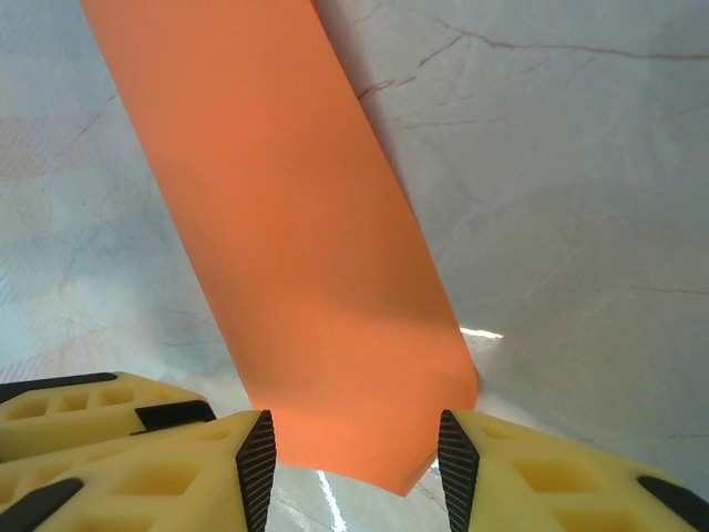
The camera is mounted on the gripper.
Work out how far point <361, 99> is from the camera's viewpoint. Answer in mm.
96 mm

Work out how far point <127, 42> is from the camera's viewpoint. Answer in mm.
142 mm

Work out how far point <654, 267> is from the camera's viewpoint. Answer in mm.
72 mm

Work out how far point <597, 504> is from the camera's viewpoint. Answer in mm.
56 mm

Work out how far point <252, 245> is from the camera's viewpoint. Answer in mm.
135 mm

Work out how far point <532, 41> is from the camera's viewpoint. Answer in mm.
72 mm

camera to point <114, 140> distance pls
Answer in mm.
169 mm

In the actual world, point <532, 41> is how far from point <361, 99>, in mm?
37 mm

